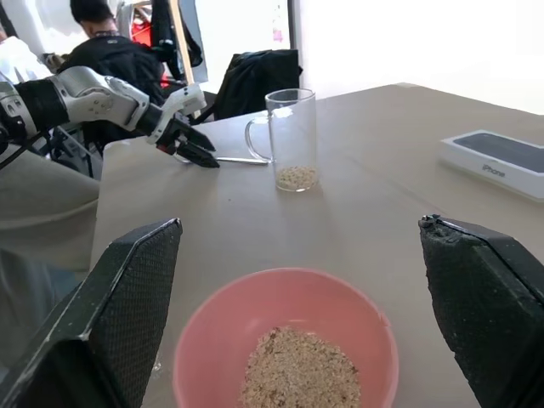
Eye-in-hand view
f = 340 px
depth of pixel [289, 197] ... 45.3 cm.
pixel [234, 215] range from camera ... 42.8 cm.
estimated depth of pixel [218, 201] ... 45.8 cm.
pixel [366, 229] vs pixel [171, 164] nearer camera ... Pixel [366, 229].
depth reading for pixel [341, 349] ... 23.5 cm.
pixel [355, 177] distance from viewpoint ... 48.2 cm.
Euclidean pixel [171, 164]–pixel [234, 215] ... 20.7 cm.
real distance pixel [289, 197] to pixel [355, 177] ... 10.5 cm.
